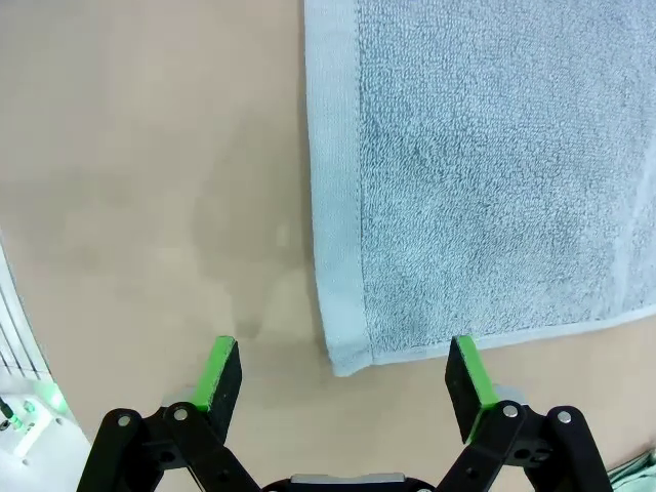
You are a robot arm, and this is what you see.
The picture puts the towel at (491,164) at a depth of 13 cm.
The picture puts the point at (257,250) at a depth of 14 cm.
The picture puts the point at (46,228) at a depth of 13 cm.
The picture puts the point at (374,323) at a depth of 16 cm.
